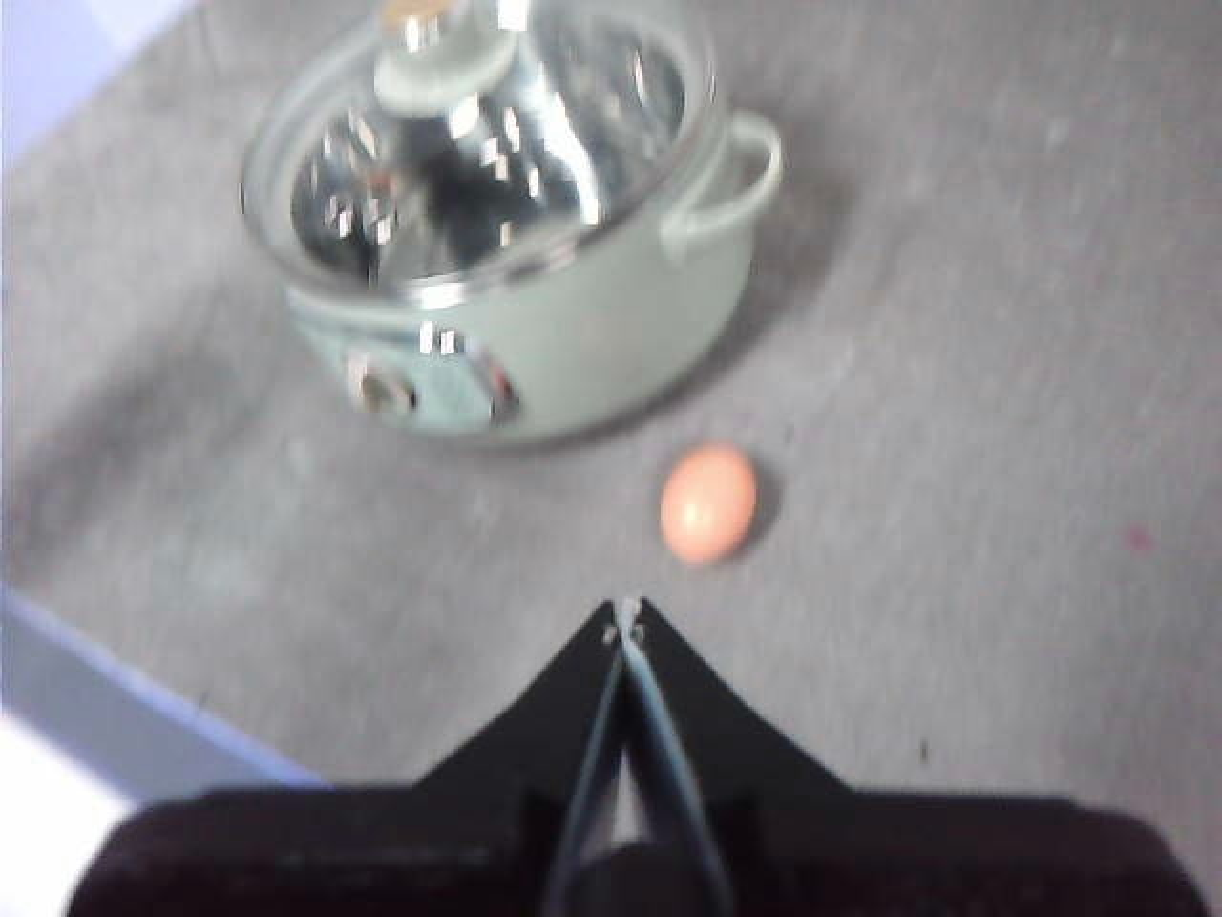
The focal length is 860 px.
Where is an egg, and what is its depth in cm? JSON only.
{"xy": [711, 491], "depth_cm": 39.3}
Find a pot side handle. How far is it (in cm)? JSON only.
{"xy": [690, 228], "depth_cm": 36.7}
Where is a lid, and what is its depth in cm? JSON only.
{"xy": [379, 142], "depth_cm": 49.1}
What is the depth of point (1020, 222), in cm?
47.2
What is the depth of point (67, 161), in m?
0.75
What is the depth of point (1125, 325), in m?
0.42
